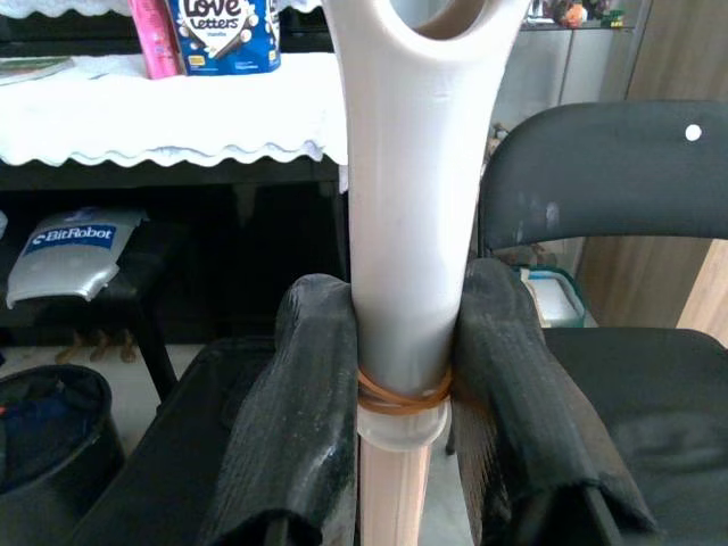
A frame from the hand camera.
How far does the camera sit from the spot at pixel x=126, y=240?
A: 0.843 m
B: 1.389 m
C: 2.287 m
D: 0.512 m
Answer: A
For this image, determine the depth of the broom handle at x=406, y=226.
A: 0.022 m
B: 0.070 m
C: 0.040 m
D: 0.013 m
Answer: B
Work out how much farther the spot at pixel x=656, y=274 lies from the camera than the spot at pixel x=134, y=273 does.
A: 0.249 m
B: 2.507 m
C: 1.160 m
D: 0.537 m
Answer: A
In this picture, how far from the camera is the spot at pixel x=52, y=89?
A: 1.469 m
B: 3.186 m
C: 6.909 m
D: 0.678 m
Answer: D
For this image, determine the depth of the spot at pixel x=610, y=213.
A: 0.353 m
B: 0.626 m
Answer: B
I'd like the distance from the camera to the spot at pixel x=367, y=278.
A: 0.345 m
B: 0.037 m
C: 0.165 m
D: 0.079 m
Answer: D
